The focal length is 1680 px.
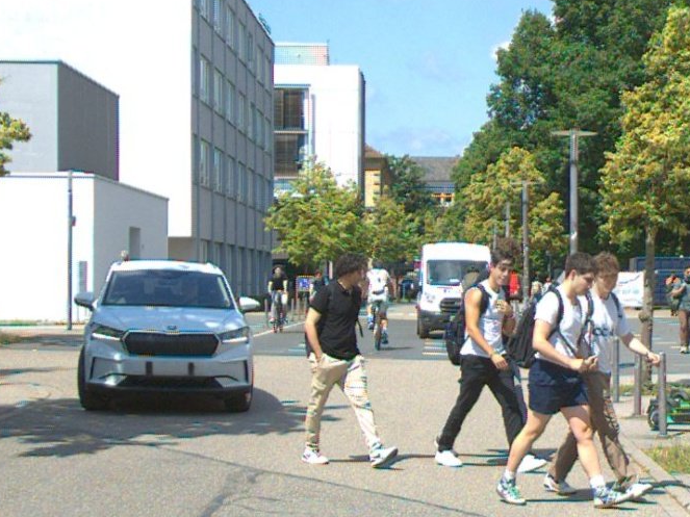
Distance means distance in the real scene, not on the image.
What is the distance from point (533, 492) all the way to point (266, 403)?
889cm

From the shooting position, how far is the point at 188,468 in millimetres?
14049

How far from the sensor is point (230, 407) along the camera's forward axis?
62.1 ft

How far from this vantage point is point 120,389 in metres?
18.5

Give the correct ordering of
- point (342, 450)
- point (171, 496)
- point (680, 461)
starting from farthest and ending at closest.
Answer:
1. point (342, 450)
2. point (680, 461)
3. point (171, 496)

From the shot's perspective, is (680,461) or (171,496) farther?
(680,461)

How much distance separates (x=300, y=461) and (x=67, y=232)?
4000 cm

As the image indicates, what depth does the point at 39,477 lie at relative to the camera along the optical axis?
13.3 meters

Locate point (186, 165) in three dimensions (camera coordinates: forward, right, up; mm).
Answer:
(72911, -6715, 3753)

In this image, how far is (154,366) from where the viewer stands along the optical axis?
18332mm

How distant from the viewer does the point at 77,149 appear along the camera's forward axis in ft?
193

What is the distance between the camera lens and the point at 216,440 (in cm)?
1651

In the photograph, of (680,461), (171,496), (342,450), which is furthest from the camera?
(342,450)

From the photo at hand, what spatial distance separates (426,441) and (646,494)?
4653 millimetres

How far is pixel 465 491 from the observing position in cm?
1278

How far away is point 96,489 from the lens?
12612mm

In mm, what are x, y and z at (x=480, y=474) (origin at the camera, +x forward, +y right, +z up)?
(14097, 1140, -1741)

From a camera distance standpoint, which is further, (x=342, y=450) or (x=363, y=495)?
(x=342, y=450)

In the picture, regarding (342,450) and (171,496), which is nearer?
(171,496)

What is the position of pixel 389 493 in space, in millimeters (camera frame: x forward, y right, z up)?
(12534, 336, -1676)

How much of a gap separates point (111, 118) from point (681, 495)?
53.6 m

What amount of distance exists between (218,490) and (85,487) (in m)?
0.98

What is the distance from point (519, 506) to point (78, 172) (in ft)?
159
